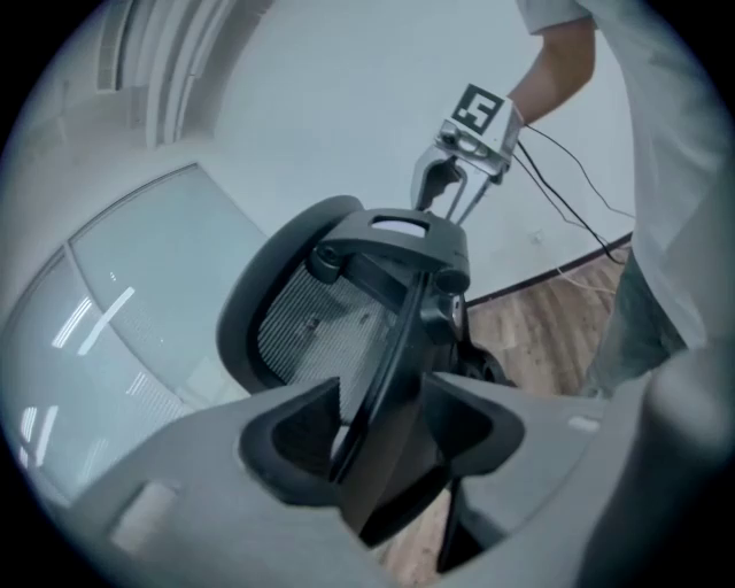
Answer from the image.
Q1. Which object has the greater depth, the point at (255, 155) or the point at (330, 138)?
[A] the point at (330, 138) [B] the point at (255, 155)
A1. [B] the point at (255, 155)

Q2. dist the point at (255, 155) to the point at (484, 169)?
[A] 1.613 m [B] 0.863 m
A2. [A] 1.613 m

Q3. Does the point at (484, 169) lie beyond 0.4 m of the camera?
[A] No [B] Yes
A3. [A] No

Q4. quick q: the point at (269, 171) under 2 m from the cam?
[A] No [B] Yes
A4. [B] Yes

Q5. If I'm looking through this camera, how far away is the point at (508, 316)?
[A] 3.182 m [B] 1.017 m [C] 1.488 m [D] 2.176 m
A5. [B] 1.017 m

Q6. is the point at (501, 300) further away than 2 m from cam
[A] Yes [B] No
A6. [B] No

